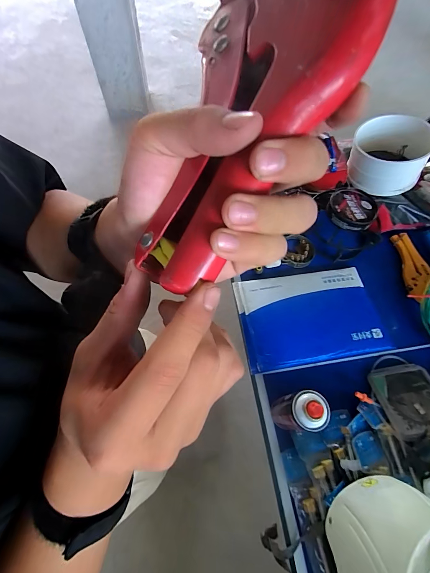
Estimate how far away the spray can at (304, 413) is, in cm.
52.6
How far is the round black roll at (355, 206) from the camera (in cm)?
72.3
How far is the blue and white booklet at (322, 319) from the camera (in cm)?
69.1
